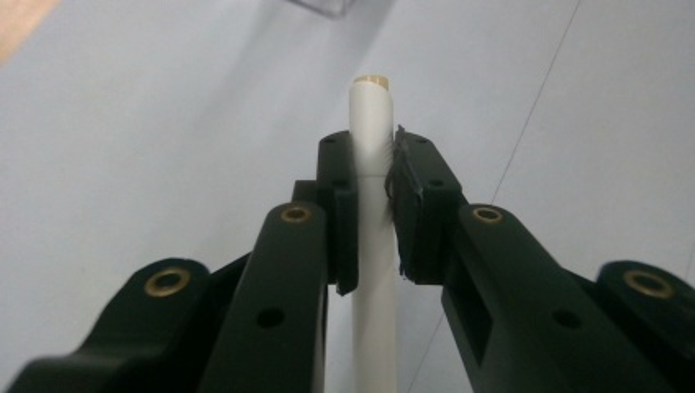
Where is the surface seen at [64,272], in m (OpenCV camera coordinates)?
(-0.145, 0.039, 0.181)

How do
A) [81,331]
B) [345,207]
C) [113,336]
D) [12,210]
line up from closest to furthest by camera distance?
[113,336]
[345,207]
[81,331]
[12,210]

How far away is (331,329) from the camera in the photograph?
166 mm

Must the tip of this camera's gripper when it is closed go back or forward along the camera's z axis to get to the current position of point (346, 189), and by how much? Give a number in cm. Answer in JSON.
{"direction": "back", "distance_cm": 2.2}

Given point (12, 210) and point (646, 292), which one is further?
point (12, 210)

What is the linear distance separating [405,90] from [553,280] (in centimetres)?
15.8

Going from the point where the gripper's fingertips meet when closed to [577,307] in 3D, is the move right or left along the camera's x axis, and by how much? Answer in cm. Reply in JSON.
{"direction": "right", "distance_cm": 3.1}

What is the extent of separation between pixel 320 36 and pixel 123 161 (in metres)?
0.13

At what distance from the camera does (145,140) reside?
20.0 cm

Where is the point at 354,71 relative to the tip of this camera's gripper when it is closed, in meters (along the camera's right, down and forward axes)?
(0.000, -0.068, 0.097)

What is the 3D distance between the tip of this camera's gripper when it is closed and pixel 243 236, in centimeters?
9.7

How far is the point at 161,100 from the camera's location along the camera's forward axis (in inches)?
8.15

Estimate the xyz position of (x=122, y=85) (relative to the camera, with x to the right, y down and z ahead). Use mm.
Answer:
(-135, -66, 211)

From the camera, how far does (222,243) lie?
18.1cm

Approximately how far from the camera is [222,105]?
0.669 ft

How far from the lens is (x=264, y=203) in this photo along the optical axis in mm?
186

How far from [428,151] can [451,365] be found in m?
0.11

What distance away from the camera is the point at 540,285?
0.06m

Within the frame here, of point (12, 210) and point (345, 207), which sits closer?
point (345, 207)

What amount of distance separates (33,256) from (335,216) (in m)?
0.19

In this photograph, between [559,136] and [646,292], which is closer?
[646,292]

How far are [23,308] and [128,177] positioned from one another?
8.0 cm

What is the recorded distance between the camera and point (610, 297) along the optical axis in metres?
0.06

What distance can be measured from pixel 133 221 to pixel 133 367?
0.17 meters

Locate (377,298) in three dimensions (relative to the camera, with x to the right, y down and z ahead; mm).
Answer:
(8, 27, 96)

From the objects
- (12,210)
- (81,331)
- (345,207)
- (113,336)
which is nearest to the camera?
(113,336)

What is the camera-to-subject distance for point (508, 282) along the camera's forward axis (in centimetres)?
6.0
